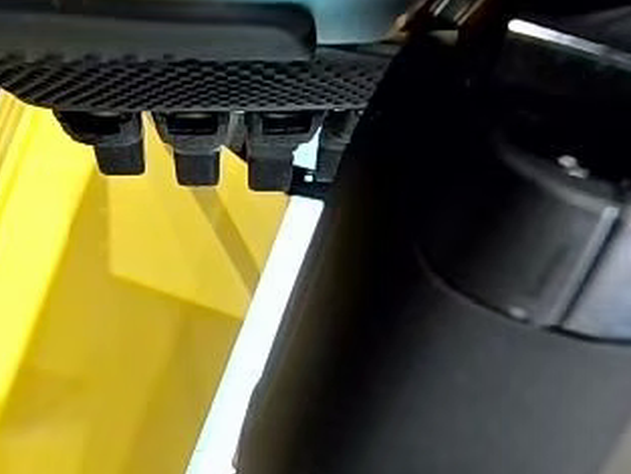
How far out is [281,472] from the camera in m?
0.072

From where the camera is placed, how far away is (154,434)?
0.772 metres

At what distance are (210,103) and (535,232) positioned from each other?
0.208ft

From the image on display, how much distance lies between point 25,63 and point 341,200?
4.5 cm

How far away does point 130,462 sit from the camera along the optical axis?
2.443ft

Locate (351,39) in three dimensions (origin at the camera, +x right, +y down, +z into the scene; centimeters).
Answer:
(0.4, -2.0, 6.1)

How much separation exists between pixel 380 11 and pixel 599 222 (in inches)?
1.03

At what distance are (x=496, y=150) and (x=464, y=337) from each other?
0.056 feet

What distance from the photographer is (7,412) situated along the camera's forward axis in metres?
0.556

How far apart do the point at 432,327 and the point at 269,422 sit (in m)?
0.027

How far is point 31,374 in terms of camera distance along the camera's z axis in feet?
1.862

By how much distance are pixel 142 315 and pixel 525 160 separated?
67.5 centimetres

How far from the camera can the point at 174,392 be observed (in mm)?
782

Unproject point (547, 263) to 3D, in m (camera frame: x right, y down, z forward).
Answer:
(0.019, 0.002, 0.053)

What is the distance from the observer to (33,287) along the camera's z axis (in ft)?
1.772

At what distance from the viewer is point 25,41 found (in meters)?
0.058

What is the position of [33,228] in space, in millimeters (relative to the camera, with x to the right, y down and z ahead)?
(-254, -7, 523)

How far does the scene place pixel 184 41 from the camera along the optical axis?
0.193 ft
